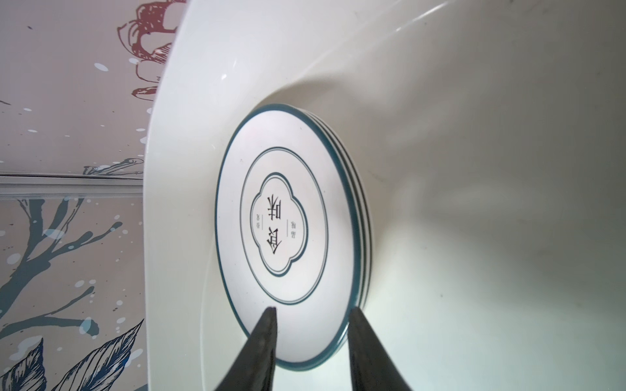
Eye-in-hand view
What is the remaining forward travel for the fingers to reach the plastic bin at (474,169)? 3.2 centimeters
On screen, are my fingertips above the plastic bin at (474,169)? No
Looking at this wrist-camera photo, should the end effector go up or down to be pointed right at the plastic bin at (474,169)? Up
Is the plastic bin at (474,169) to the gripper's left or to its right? Right
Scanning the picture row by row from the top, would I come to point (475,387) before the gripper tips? No
